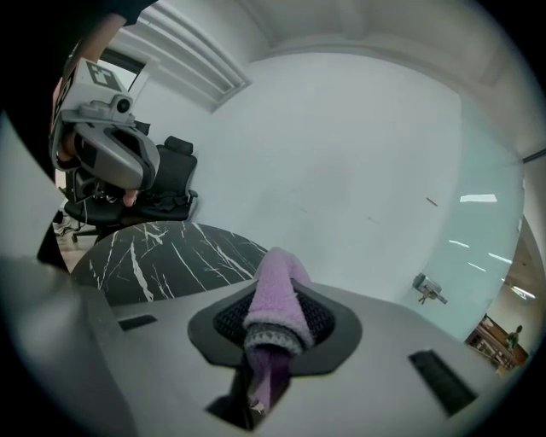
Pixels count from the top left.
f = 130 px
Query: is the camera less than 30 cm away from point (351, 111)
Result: no
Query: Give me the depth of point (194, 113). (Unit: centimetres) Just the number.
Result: 118
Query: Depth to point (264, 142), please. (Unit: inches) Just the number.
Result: 37
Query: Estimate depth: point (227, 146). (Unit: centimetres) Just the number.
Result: 115
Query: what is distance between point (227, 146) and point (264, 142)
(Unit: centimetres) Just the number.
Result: 47
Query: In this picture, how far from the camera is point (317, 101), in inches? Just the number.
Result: 29
